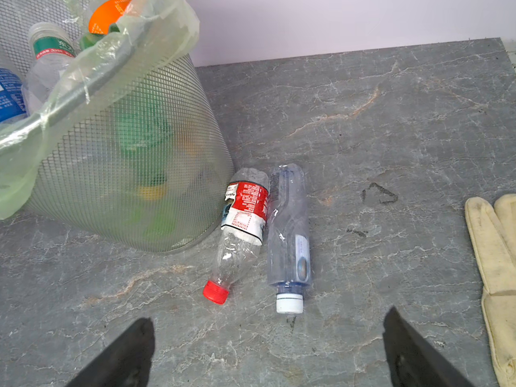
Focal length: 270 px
If the gripper moves 0.1 meters straight forward, do its fingertips overshoot the position level with the blue-labelled bottle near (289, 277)? Write 1 for yes and 0 for no. -> 0
From the blue-labelled bottle, is the gripper toward the right or left edge of the image? -> Left
